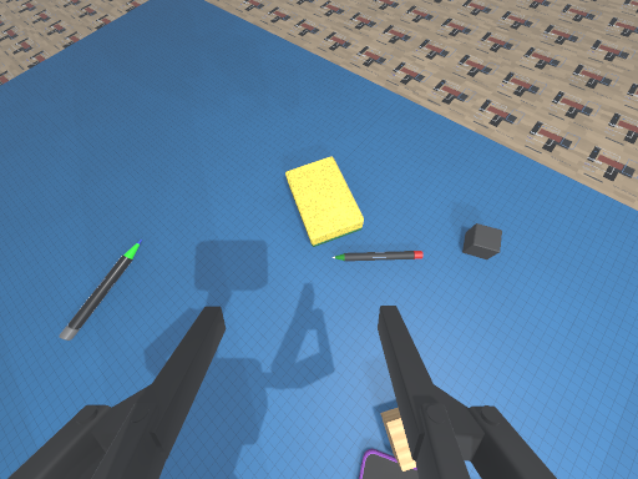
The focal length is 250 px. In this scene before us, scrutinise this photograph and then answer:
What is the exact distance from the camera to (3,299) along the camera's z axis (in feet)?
1.069

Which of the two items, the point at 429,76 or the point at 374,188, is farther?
the point at 429,76

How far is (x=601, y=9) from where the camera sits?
65.10 inches

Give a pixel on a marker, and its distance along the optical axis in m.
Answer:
(99, 295), 0.308 m

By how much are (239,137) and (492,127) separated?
145.9 cm

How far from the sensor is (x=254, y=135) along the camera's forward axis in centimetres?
40.8

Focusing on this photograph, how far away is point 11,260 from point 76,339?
170 mm

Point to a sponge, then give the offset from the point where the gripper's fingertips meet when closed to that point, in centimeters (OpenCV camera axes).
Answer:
[324,201], offset (1.5, -8.4, 20.1)

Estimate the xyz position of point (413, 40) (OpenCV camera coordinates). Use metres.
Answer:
(0.616, -1.302, 1.656)

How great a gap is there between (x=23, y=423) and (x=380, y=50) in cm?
209.8

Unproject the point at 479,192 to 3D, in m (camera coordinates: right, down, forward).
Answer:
(0.216, -0.063, 0.341)

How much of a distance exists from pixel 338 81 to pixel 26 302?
0.554 metres

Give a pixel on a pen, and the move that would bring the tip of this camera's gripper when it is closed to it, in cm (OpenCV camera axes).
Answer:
(381, 256), offset (8.4, -1.6, 18.8)

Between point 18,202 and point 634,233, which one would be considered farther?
point 18,202

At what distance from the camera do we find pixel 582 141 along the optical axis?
1.263 metres

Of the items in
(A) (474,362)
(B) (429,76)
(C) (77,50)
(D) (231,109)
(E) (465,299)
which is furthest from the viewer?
(B) (429,76)

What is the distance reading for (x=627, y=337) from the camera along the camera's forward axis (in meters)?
0.264

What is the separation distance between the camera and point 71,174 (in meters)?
0.401

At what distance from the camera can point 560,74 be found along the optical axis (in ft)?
4.764

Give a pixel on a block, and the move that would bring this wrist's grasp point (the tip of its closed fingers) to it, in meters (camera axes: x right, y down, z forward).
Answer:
(482, 241), offset (0.193, -0.034, 0.167)

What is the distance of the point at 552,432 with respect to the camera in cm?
23.8
